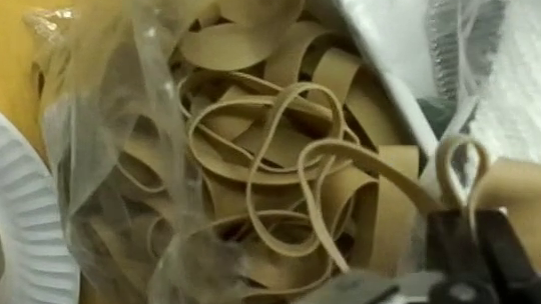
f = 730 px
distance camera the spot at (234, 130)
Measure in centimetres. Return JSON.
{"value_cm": 23.8}
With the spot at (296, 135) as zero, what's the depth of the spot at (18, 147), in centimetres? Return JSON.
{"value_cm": 13.3}
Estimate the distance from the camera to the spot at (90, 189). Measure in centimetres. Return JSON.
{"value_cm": 25.7}
